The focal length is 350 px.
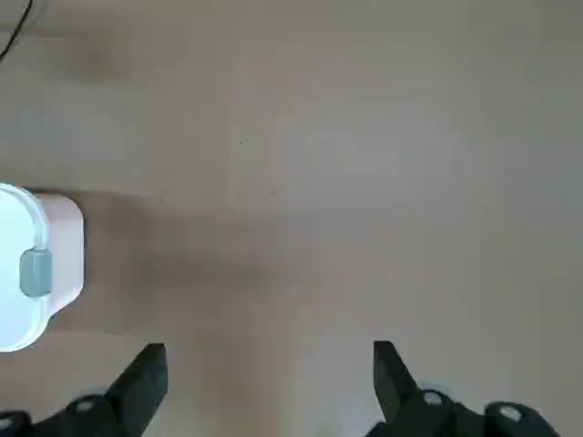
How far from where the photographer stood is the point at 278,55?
1.921ft

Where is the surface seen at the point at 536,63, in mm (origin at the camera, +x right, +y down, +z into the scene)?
(404, -260, 579)

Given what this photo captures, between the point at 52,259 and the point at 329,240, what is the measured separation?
16.80 inches

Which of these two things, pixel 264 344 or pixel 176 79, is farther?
pixel 264 344

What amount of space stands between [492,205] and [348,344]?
1.158 ft

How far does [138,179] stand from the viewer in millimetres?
614

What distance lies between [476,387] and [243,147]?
608 mm

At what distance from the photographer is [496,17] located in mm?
573

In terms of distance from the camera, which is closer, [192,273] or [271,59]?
[271,59]

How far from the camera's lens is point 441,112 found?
1.938ft

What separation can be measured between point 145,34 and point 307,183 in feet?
1.21

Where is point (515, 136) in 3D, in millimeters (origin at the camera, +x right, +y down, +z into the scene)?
(377, -142, 593)

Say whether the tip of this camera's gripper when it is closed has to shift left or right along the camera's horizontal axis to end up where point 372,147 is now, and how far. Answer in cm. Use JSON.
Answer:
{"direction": "right", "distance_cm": 14.3}

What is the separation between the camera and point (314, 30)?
0.58 meters

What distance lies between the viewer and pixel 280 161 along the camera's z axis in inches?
23.85

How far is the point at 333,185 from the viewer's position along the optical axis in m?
0.61

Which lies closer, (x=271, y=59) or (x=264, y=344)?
(x=271, y=59)

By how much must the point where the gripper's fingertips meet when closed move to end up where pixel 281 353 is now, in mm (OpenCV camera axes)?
(-11, 191, 491)

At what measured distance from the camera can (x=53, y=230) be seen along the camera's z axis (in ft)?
1.71

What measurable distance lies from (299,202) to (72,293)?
41.6 cm

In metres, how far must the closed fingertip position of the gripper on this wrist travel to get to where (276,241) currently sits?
0.47

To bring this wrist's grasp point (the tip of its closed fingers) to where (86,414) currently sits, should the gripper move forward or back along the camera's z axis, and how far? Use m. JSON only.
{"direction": "back", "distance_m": 0.062}

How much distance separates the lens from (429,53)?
581mm

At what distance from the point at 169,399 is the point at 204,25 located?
0.67 meters

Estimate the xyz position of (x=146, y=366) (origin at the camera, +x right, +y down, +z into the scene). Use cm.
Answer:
(-5.0, 5.0, 12.0)
